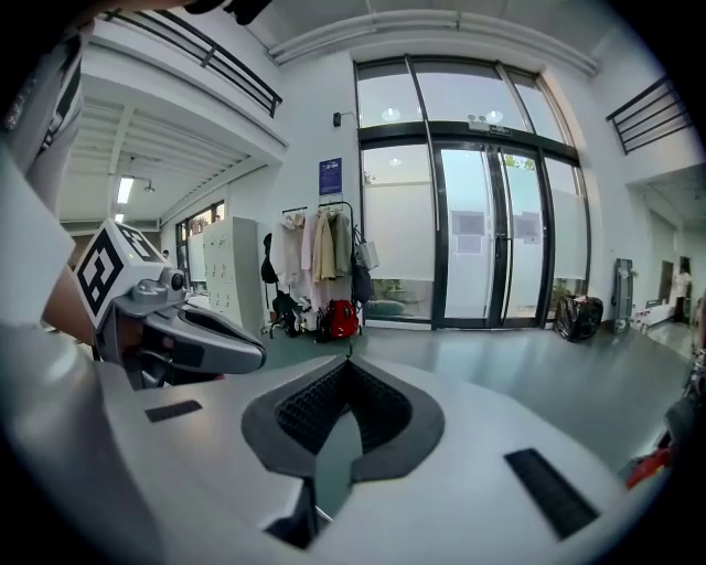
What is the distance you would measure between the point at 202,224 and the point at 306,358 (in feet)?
13.925

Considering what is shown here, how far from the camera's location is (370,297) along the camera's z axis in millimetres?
1608

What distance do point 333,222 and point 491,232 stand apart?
1.909 meters

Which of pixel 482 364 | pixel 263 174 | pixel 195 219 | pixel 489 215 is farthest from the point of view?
pixel 195 219

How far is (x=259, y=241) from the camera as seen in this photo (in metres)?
2.316

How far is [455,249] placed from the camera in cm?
183.3

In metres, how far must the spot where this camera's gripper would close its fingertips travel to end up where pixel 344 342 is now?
1.871

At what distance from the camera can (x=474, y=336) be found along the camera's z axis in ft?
5.602

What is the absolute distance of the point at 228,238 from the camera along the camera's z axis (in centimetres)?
196.3

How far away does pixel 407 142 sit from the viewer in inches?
70.15

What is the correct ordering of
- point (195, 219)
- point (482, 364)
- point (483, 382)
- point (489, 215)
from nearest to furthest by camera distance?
point (483, 382), point (482, 364), point (489, 215), point (195, 219)

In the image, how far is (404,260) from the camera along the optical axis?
2.067 meters

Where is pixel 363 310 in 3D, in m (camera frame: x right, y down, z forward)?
(0.219, 0.477, 2.276)

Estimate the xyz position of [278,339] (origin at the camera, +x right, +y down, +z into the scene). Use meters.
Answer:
(-0.854, 0.783, 1.912)

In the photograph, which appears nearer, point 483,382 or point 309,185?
point 483,382

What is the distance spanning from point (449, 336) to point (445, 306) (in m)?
0.379

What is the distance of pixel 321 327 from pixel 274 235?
1.155m

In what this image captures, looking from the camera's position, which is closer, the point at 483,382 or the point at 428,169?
the point at 483,382

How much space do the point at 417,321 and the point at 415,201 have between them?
1549mm

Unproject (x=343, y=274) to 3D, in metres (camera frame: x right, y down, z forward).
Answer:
(-0.036, -0.018, 1.494)

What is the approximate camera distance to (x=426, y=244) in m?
1.941

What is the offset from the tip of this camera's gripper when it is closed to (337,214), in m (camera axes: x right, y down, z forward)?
(-0.096, -0.650, 1.459)

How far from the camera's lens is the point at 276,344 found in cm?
178.9

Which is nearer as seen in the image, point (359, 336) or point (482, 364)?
point (482, 364)

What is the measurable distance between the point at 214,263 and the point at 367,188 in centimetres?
248.0

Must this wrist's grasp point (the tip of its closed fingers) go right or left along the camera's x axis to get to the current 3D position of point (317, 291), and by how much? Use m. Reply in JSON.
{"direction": "left", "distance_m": 0.305}

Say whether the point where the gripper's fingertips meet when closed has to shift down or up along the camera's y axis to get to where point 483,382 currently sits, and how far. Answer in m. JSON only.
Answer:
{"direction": "down", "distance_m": 0.799}
